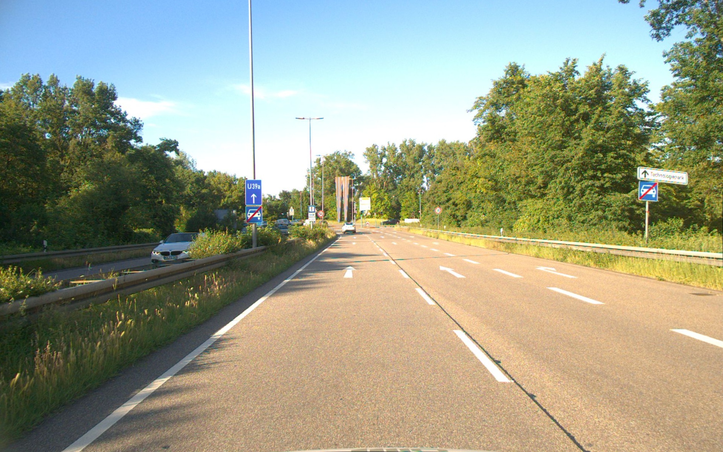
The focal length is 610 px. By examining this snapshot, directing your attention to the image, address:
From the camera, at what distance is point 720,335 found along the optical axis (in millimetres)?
8550

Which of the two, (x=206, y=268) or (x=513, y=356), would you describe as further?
(x=206, y=268)

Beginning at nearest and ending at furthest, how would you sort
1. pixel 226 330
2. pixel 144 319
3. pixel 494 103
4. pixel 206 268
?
pixel 144 319 < pixel 226 330 < pixel 206 268 < pixel 494 103

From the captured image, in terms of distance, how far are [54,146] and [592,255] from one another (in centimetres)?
5524

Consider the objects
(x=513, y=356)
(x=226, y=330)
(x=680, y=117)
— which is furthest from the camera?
(x=680, y=117)

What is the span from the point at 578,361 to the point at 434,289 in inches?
310

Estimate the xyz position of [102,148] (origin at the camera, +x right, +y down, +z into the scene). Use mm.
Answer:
(-27174, -7206, 62500)

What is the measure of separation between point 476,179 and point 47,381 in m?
59.3

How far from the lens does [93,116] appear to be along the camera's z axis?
61.1 meters

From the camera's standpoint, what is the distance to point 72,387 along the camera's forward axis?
212 inches

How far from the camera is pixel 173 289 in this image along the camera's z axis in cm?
1073

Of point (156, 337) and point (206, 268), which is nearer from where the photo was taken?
point (156, 337)

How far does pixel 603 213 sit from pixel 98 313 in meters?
27.8

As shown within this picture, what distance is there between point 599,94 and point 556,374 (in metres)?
28.5

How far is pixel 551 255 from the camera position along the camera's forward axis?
2622 cm

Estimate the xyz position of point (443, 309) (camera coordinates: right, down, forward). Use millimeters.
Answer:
(1425, 1542, 11371)

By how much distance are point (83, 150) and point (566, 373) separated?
6737 cm

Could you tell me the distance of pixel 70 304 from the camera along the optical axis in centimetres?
740

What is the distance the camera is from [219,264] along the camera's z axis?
15.3m

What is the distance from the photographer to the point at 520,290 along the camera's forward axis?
14.5 m

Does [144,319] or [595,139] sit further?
[595,139]

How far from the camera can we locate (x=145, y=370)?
642cm

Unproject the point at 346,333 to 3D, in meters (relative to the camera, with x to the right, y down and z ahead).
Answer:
(-0.30, 1.52, 8.72)
